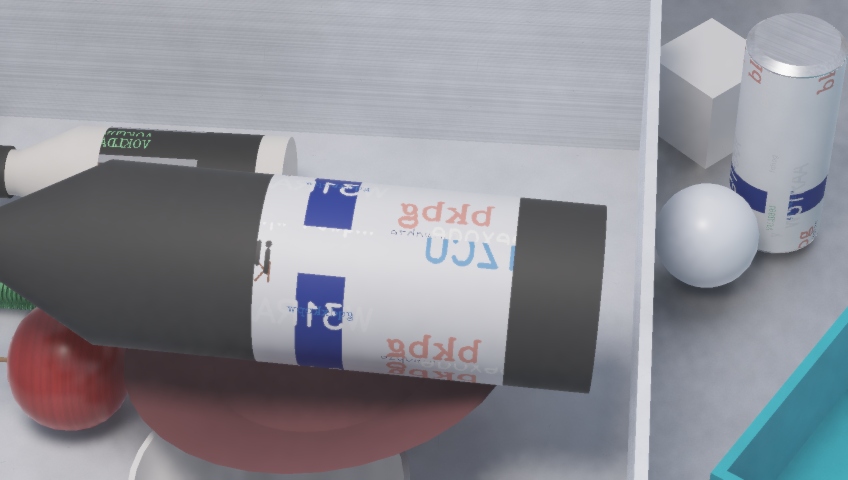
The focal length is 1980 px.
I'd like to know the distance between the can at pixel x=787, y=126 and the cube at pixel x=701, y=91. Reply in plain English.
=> Straight-line distance, the can at pixel x=787, y=126 to the cube at pixel x=701, y=91: 99 mm.
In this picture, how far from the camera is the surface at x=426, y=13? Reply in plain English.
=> The surface at x=426, y=13 is at a depth of 1119 mm.
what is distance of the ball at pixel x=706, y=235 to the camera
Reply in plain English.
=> The ball at pixel x=706, y=235 has a depth from the camera of 1054 mm.
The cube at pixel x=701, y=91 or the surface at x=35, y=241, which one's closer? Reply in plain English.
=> Weighing the surface at x=35, y=241 against the cube at pixel x=701, y=91 for camera distance, the nearer is the surface at x=35, y=241.
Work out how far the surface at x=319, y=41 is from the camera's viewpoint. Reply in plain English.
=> The camera sees the surface at x=319, y=41 at a depth of 1141 mm.
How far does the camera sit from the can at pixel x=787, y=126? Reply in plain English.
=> In this image, the depth of the can at pixel x=787, y=126 is roughly 1043 mm.
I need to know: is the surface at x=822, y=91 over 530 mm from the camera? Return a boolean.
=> true
